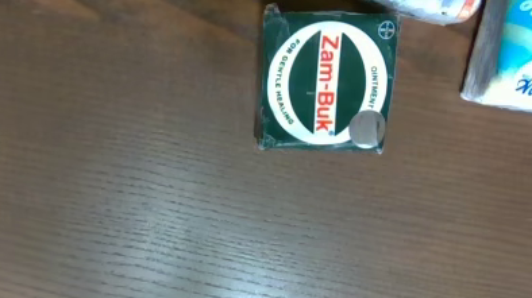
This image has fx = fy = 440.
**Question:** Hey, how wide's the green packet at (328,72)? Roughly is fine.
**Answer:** 0.06 m

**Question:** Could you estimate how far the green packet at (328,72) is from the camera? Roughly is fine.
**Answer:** 0.20 m

